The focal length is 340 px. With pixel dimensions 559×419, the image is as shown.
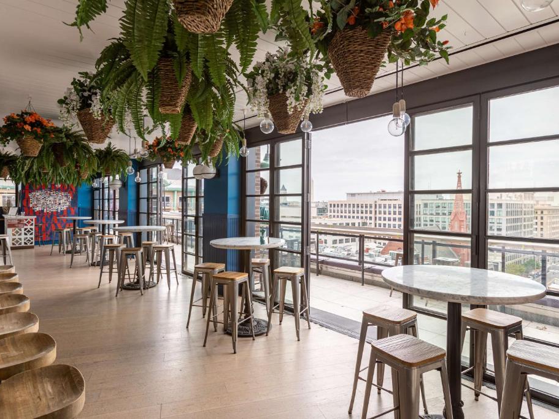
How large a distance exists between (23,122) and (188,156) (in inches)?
67.2

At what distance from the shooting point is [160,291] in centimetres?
535

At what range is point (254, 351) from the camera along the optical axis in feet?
10.4

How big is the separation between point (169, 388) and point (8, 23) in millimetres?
2663

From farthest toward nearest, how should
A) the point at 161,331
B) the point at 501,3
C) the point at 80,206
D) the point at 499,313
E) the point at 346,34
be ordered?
1. the point at 80,206
2. the point at 161,331
3. the point at 499,313
4. the point at 501,3
5. the point at 346,34

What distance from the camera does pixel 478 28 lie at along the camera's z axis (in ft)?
7.19

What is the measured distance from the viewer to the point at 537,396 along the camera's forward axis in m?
2.43

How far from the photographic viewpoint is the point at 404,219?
3234 millimetres

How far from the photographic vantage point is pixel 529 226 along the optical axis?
251 centimetres

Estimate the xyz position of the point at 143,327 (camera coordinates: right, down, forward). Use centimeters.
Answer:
(-146, 127, 375)

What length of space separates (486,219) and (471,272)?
28.7 inches

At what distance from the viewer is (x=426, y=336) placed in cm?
309

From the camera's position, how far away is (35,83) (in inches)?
130

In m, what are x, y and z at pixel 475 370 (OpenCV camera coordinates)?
(1.37, 1.12, 2.36)

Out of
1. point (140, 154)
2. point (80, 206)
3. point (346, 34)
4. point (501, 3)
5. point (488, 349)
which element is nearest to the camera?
point (346, 34)

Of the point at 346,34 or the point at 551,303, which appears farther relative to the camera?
the point at 551,303

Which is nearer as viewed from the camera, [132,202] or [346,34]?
[346,34]

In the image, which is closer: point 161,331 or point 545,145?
point 545,145

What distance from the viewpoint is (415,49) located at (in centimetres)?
144

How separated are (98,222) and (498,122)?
736 centimetres

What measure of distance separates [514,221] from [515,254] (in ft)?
0.83

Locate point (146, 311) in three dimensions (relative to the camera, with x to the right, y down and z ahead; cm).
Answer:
(-164, 127, 431)

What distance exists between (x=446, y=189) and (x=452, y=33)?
127 cm
